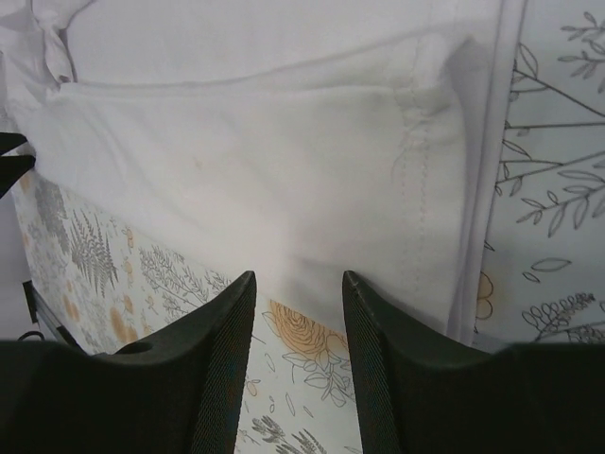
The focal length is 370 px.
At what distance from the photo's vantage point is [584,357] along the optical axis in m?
0.03

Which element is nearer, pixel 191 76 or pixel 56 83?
pixel 191 76

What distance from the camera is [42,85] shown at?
379 millimetres

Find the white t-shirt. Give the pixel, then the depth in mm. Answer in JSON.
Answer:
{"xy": [265, 170], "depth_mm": 173}

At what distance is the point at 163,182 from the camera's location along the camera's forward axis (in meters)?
0.24

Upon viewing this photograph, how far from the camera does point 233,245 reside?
0.668ft

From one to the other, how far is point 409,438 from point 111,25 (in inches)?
11.66

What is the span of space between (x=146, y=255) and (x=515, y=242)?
26.4cm

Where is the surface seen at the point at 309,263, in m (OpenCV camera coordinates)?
(0.003, 0.014, 0.166)

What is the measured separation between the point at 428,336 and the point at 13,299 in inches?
36.13

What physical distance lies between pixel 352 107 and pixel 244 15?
0.07m

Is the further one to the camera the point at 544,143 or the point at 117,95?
the point at 117,95

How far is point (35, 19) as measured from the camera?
34.4 cm

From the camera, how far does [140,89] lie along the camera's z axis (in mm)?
240

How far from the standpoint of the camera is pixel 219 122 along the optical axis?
189 mm

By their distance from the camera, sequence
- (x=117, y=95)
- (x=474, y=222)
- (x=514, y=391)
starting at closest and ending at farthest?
1. (x=514, y=391)
2. (x=474, y=222)
3. (x=117, y=95)

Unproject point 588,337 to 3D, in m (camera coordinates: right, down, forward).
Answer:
(0.076, 0.028, 0.098)

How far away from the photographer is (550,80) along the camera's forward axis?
3.61 inches
